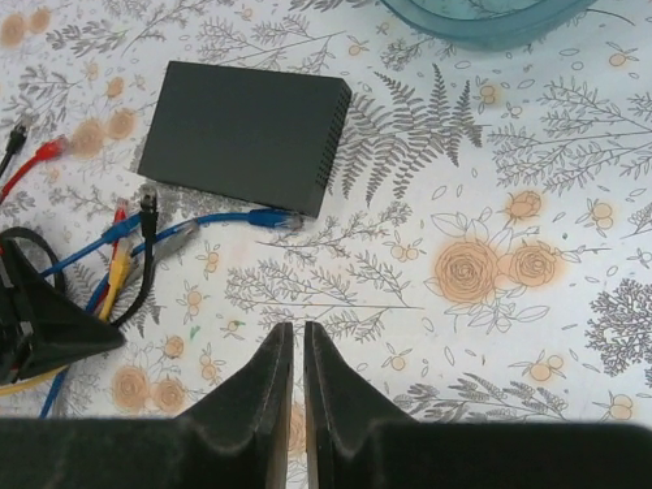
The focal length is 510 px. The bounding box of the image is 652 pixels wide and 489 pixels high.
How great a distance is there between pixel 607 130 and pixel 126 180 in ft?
1.235

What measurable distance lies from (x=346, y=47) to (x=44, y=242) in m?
0.328

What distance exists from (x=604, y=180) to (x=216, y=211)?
278mm

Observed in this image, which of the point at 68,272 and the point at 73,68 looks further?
the point at 73,68

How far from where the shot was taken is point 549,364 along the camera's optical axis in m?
0.319

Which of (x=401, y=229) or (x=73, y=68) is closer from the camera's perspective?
(x=401, y=229)

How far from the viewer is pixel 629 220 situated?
0.318 meters

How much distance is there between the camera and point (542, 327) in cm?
32.4

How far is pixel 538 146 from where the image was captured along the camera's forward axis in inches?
13.48

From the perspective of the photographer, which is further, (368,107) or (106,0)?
(106,0)

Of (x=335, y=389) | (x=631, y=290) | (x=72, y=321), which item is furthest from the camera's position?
(x=72, y=321)

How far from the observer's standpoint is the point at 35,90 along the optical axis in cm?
51.4

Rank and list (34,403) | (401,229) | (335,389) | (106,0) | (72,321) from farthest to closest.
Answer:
(106,0) > (34,403) > (72,321) > (401,229) > (335,389)

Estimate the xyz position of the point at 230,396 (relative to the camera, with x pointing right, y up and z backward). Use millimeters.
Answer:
(-17, -27, -90)

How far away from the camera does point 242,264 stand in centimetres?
40.2

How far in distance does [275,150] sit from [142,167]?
121mm

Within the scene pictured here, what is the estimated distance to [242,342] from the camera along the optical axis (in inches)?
15.40

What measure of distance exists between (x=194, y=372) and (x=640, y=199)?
33.4cm

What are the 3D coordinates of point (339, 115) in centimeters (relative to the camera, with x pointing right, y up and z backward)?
(0.9, 9.4, -37.8)

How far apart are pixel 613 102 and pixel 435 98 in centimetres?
11.1

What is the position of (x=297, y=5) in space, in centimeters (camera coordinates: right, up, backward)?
(-2.4, 19.3, -42.2)

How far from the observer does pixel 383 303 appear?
35.9 cm

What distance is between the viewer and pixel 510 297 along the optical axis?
1.092 ft
